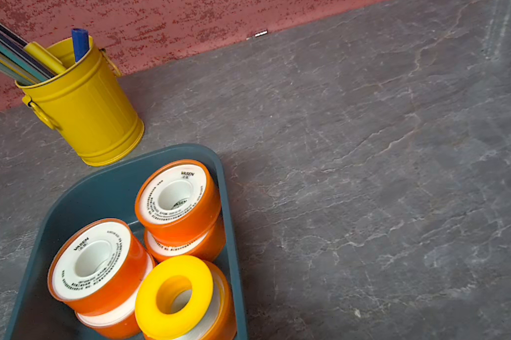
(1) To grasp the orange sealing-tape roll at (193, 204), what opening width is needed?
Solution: roughly 2.6 inches
